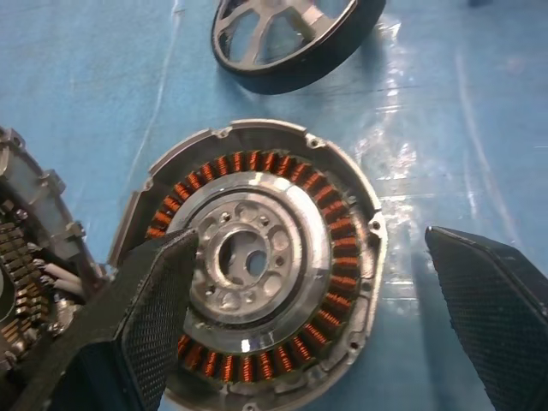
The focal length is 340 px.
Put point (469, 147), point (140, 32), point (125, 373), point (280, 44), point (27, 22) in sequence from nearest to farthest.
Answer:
point (125, 373) < point (469, 147) < point (280, 44) < point (140, 32) < point (27, 22)

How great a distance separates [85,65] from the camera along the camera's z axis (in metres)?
0.215

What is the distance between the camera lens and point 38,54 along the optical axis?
23.6 centimetres

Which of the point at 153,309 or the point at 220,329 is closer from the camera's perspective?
the point at 153,309

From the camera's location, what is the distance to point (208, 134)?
0.127 metres

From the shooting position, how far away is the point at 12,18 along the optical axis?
262 millimetres

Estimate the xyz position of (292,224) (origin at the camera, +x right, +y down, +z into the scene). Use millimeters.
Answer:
(6, 6, 112)

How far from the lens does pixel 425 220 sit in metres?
0.128

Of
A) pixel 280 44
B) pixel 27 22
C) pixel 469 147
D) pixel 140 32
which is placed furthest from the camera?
pixel 27 22

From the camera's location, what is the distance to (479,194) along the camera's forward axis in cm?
12.6

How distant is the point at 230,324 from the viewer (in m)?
0.108

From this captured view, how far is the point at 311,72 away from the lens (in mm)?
139

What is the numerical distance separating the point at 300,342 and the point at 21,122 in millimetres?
228

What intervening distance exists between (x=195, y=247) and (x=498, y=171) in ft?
0.375

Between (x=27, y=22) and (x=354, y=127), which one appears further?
(x=27, y=22)

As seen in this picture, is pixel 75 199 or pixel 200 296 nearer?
pixel 200 296

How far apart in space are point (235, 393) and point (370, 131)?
0.113 m

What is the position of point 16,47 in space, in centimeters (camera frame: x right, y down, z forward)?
(-19.4, -12.1, 24.9)

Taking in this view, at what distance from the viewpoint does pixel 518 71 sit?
13.6 cm

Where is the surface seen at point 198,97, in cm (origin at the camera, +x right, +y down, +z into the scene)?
(-4.1, -5.9, 17.9)

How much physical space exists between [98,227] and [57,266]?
3.25 inches

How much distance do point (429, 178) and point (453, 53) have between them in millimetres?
60
